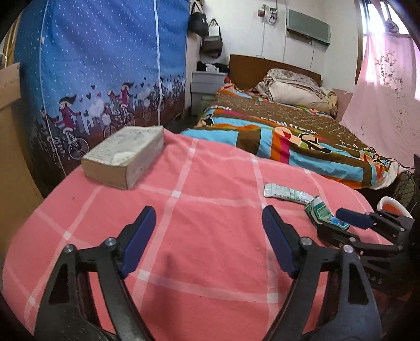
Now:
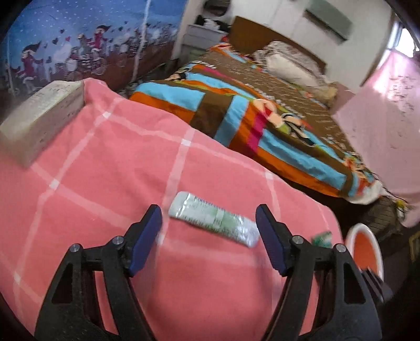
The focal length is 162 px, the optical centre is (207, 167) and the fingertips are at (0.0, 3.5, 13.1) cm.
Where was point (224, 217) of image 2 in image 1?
[294, 192]
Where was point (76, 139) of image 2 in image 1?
[178, 165]
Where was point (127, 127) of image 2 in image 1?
[211, 156]
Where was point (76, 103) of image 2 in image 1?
[160, 142]
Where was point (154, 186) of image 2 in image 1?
[249, 184]
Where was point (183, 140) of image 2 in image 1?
[252, 159]
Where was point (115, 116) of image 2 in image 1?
[199, 150]
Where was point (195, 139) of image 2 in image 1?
[258, 158]
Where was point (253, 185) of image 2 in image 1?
[301, 177]
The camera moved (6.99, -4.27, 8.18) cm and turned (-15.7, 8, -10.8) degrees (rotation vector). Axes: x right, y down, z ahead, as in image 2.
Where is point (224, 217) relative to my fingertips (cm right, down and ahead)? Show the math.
Same point in image 1: (294, 192)
Lens distortion: too large to triangulate
Estimated depth ≈ 12.2 cm
Right of the camera ≈ 1.4 cm
Down from the camera ≈ 3.9 cm
From the fingertips = (right, down, depth) - fingertips = (1.4, 3.9, 12.2) - (0.0, 3.5, 13.1) = (1.4, 0.4, -0.9) cm
Between the fingers? yes
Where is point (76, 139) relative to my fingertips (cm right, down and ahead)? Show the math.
Same point in image 1: (178, 165)
Lens distortion: too large to triangulate
Estimated depth ≈ 12.4 cm
Right of the camera ≈ -13.5 cm
Down from the camera ≈ -2.9 cm
From the fingertips = (right, down, depth) - fingertips = (-13.5, -2.9, 12.4) - (0.0, 3.5, 13.1) = (-13.5, -6.4, -0.7) cm
Between the fingers? no
